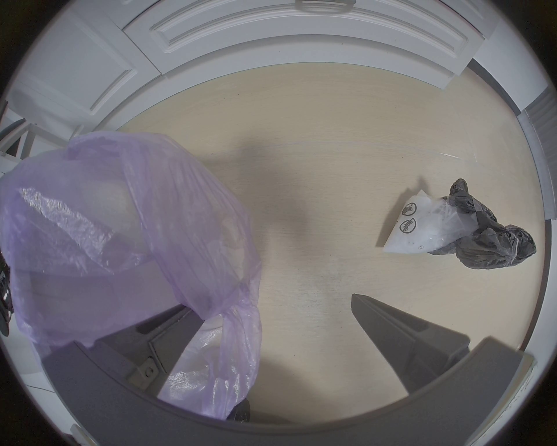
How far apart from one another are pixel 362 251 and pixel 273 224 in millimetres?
144

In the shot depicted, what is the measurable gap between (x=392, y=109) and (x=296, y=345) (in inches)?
19.21

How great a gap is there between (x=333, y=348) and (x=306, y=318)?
0.076 m

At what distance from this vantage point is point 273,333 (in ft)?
0.702

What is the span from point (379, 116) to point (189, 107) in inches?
17.22

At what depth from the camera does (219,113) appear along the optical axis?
271mm

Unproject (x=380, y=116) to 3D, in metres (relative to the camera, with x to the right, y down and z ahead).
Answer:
(0.202, -0.211, 0.223)

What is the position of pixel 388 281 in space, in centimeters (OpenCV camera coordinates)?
(17.5, 9.2, 19.8)

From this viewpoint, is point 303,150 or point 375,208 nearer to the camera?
point 375,208

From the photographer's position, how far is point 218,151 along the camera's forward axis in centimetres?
26.0

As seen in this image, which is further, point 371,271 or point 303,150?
point 303,150

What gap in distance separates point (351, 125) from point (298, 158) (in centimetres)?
12.5

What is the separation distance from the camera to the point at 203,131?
272mm

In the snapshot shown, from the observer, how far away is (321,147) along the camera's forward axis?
0.233 m

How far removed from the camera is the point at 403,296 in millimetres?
190

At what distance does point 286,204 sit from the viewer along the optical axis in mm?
234

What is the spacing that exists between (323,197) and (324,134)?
0.117 meters

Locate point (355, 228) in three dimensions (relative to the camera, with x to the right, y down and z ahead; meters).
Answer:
(0.117, 0.008, 0.214)

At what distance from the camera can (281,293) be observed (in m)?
0.221

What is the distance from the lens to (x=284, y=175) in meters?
0.238
